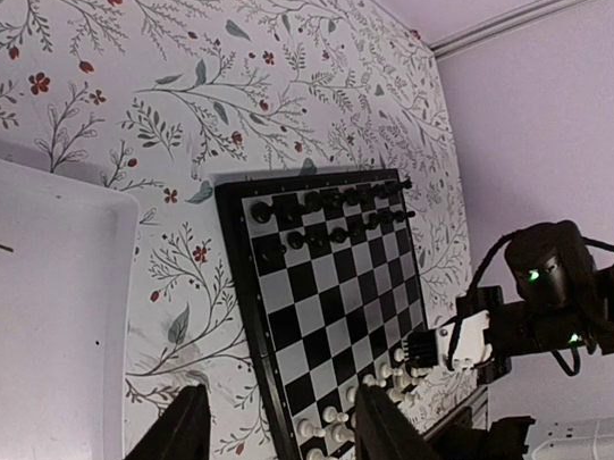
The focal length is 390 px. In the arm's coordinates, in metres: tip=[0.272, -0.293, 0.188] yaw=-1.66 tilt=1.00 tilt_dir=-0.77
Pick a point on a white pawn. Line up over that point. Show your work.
White pawn: pixel (313, 457)
Going straight down, the gripper lands at: (89, 341)
Offset right in the picture ≈ 0.187 m
Offset up in the picture ≈ -0.112 m
Picture right, in the arm's axes = (cos(yaw), sin(yaw)) = (cos(-1.66), sin(-1.66)) = (-0.089, -0.996)
Picture up, in the arm's axes = (-sin(yaw), cos(yaw)) = (0.996, -0.089)
Move = offset right × picture right + offset up × picture up = 0.187 × (-0.089, -0.996) + (-0.112) × (0.996, -0.089) = (-0.128, -0.176) m
Target = tip + move = (0.272, -0.293) + (-0.128, -0.176) = (0.144, -0.469) m
Length of the move = √((-0.128)² + (-0.176)²) = 0.218 m
Lined up to begin with (within 0.02 m)? 0.218 ≥ 0.02, so no
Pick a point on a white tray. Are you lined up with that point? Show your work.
White tray: pixel (28, 251)
Going straight down, the gripper lands at: (89, 341)
Offset right in the picture ≈ -0.045 m
Offset up in the picture ≈ 0.052 m
Picture right, in the arm's axes = (cos(yaw), sin(yaw)) = (cos(-1.66), sin(-1.66)) = (-0.089, -0.996)
Picture up, in the arm's axes = (-sin(yaw), cos(yaw)) = (0.996, -0.089)
Move = offset right × picture right + offset up × picture up = -0.045 × (-0.089, -0.996) + 0.052 × (0.996, -0.089) = (0.056, 0.040) m
Target = tip + move = (0.272, -0.293) + (0.056, 0.040) = (0.328, -0.253) m
Length of the move = √(0.056² + 0.040²) = 0.069 m
Lined up (within 0.02 m)? 0.069 ≥ 0.02, so no
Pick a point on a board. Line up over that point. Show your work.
Board: pixel (328, 309)
Going straight down, the gripper lands at: (89, 341)
Offset right in the picture ≈ 0.213 m
Offset up in the picture ≈ 0.026 m
Picture right, in the arm's axes = (cos(yaw), sin(yaw)) = (cos(-1.66), sin(-1.66)) = (-0.089, -0.996)
Picture up, in the arm's axes = (-sin(yaw), cos(yaw)) = (0.996, -0.089)
Move = offset right × picture right + offset up × picture up = 0.213 × (-0.089, -0.996) + 0.026 × (0.996, -0.089) = (0.007, -0.214) m
Target = tip + move = (0.272, -0.293) + (0.007, -0.214) = (0.279, -0.507) m
Length of the move = √(0.007² + (-0.214)²) = 0.214 m
Lined up to begin with (within 0.02 m)? 0.214 ≥ 0.02, so no
